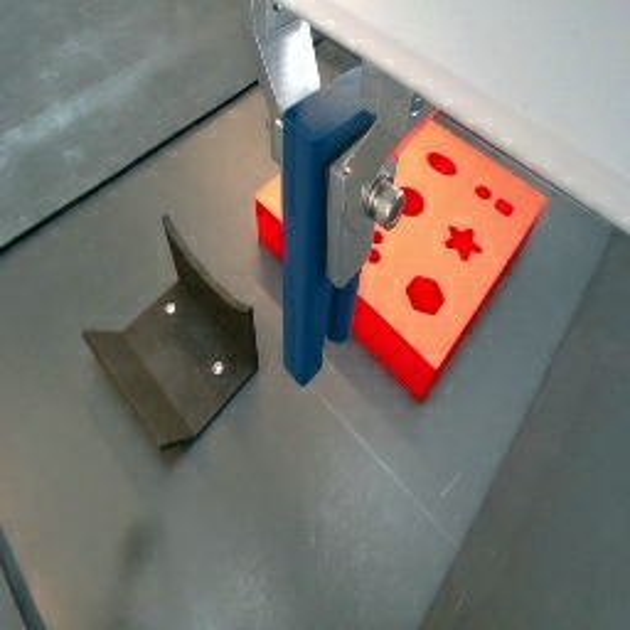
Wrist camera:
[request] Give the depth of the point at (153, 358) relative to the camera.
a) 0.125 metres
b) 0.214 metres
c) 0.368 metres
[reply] c)
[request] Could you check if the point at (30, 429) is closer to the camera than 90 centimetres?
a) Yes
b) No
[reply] a)
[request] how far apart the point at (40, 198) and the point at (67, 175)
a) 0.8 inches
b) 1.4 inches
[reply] b)
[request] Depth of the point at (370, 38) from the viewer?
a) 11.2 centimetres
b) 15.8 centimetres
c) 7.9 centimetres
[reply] c)
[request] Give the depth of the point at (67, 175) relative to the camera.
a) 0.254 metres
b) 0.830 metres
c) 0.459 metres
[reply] c)
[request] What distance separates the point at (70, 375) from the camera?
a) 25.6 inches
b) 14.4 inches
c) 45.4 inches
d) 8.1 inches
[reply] b)
